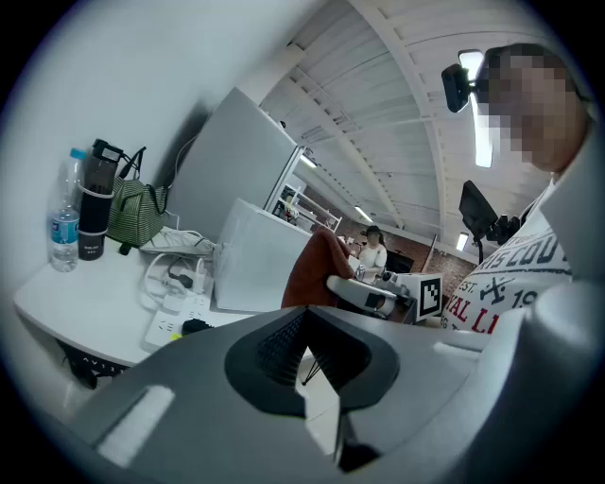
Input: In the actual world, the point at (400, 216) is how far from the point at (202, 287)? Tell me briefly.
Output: I get 5.29 m.
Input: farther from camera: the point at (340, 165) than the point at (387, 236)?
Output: no
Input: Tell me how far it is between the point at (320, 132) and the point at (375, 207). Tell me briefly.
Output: Best guess: 3.07 m.
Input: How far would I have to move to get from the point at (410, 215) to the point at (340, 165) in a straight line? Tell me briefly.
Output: ~2.60 m
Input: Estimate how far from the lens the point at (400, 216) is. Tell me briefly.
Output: 4.19 m from the camera.
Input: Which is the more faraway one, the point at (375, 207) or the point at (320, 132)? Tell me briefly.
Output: It would be the point at (375, 207).
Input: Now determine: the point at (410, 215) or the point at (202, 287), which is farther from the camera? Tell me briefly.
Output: The point at (410, 215) is further away.
